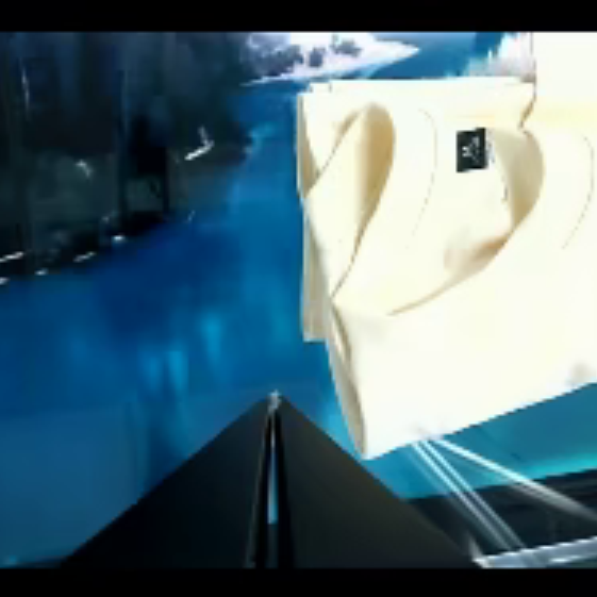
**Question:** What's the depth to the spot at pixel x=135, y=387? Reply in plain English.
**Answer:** The z-distance from the camera to the spot at pixel x=135, y=387 is 14.1 inches.

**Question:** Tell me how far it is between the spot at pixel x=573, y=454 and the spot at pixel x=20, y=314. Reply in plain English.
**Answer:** Going straight from the spot at pixel x=573, y=454 to the spot at pixel x=20, y=314 covers 11.3 inches.

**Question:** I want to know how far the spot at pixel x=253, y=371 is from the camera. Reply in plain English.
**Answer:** In camera coordinates, the spot at pixel x=253, y=371 has a depth of 14.4 inches.

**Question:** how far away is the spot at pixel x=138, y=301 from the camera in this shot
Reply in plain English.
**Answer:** Relative to the camera, the spot at pixel x=138, y=301 sits at a depth of 13.7 inches.

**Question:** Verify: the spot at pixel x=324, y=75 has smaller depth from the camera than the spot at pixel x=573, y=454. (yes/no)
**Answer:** Yes

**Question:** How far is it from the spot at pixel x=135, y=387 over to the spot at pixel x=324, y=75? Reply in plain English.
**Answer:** Going straight from the spot at pixel x=135, y=387 to the spot at pixel x=324, y=75 covers 6.6 inches.

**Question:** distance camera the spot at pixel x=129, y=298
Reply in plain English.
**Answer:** Relative to the camera, the spot at pixel x=129, y=298 sits at a depth of 13.7 inches.

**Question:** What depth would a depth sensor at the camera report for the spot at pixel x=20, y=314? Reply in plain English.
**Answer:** The image puts the spot at pixel x=20, y=314 at a depth of 13.4 inches.

